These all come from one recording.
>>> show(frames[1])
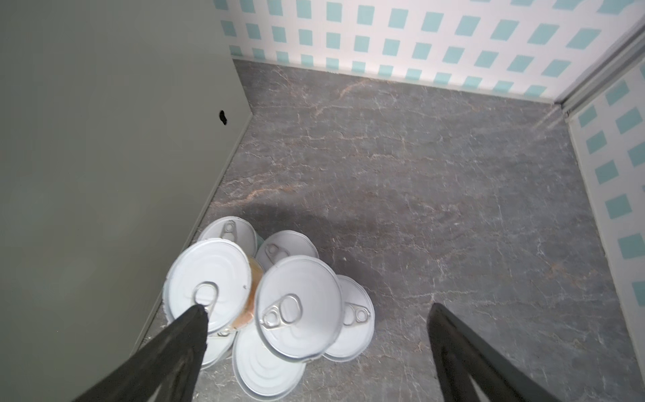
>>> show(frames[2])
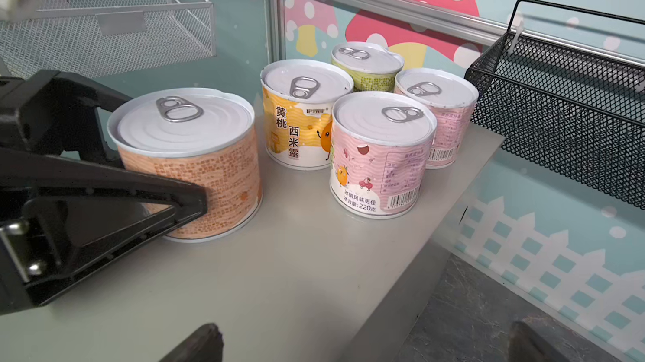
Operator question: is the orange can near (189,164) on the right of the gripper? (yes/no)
no

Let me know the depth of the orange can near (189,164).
16 centimetres

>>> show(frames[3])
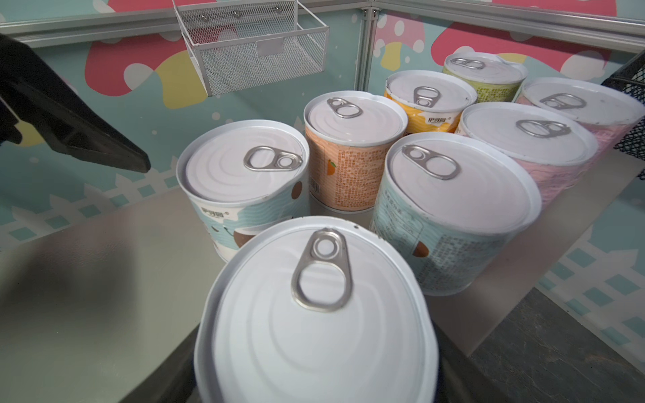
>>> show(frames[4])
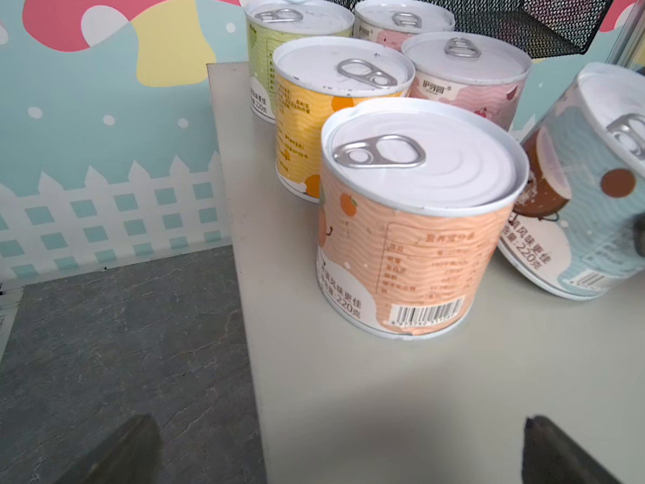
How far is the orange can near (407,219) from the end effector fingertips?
6 centimetres

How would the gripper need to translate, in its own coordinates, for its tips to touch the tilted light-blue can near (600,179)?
9 centimetres to the right, then 4 centimetres up, then 6 centimetres forward

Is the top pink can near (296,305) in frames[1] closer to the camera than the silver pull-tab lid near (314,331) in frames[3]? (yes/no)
no

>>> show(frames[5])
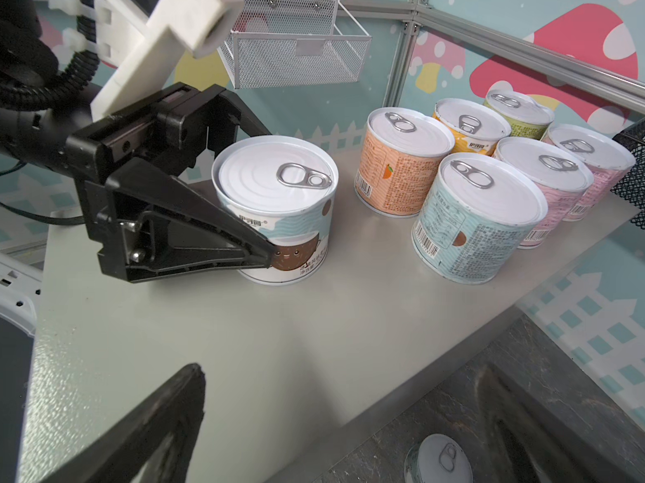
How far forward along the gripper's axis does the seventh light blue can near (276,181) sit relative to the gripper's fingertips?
10 centimetres

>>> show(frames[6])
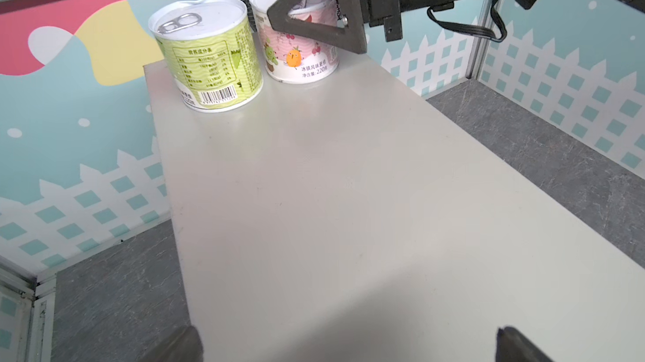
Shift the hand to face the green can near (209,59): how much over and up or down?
10 centimetres to the left, then 6 centimetres up

